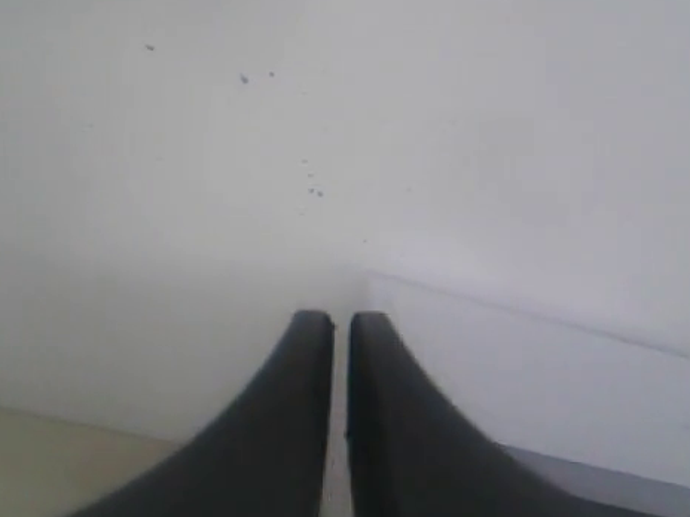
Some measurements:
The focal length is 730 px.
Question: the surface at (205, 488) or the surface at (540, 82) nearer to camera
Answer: Between the surface at (205, 488) and the surface at (540, 82), the one closer to the camera is the surface at (205, 488).

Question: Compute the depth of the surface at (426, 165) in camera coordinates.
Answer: From the viewpoint of this photo, the surface at (426, 165) is 28.2 inches away.

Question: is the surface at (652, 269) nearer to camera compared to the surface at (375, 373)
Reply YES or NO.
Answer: NO

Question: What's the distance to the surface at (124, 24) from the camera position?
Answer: From the lens, the surface at (124, 24) is about 25.5 inches away.

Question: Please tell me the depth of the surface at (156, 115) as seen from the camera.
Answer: From the look of it, the surface at (156, 115) is 26.8 inches from the camera.

